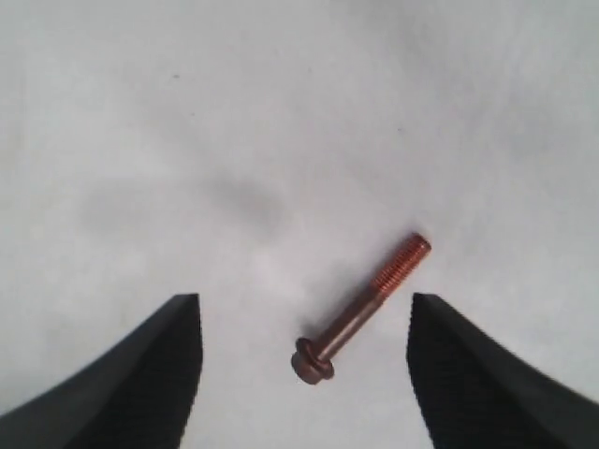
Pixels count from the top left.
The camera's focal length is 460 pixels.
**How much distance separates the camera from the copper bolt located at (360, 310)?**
It's about 18.4 centimetres away.

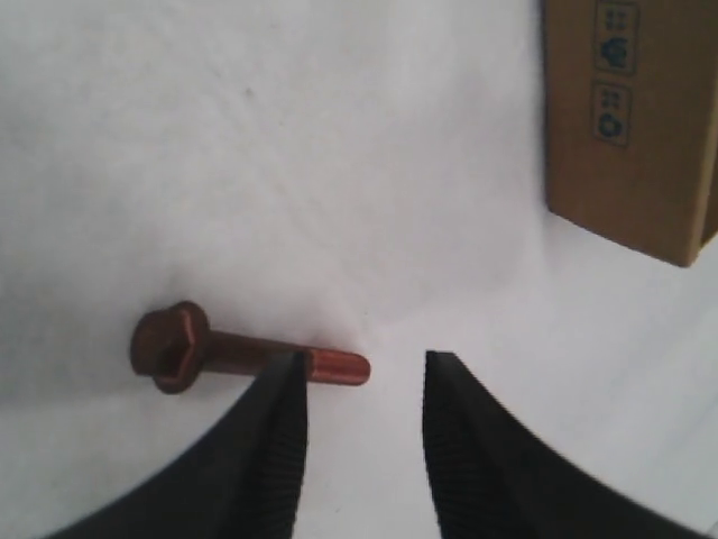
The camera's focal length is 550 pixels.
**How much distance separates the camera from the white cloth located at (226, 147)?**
It's about 12.4 centimetres away.

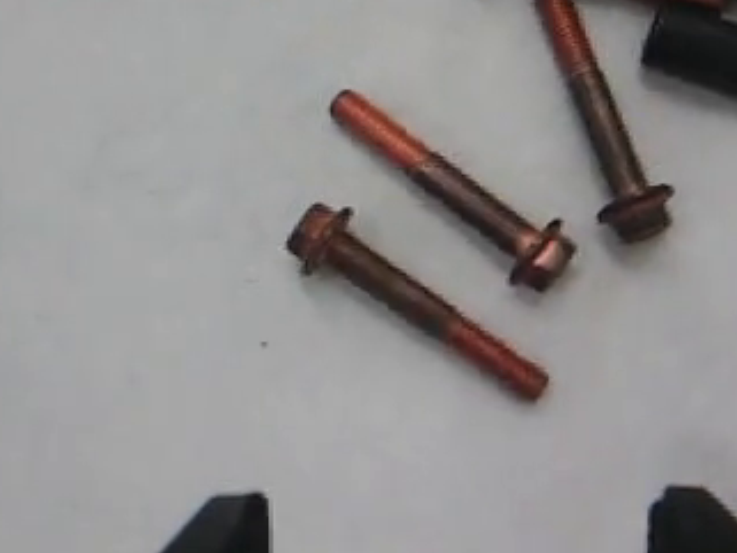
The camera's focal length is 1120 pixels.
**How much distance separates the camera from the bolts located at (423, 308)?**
It's about 28.3 centimetres away.

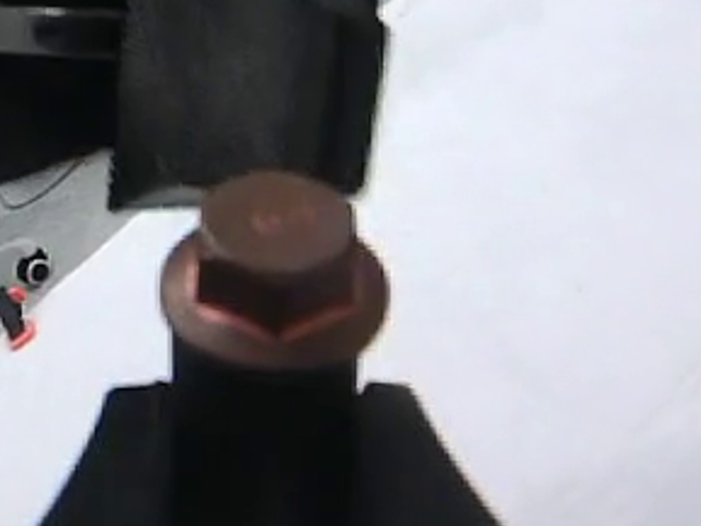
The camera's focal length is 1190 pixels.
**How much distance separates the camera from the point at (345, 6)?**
It's about 17.0 centimetres away.

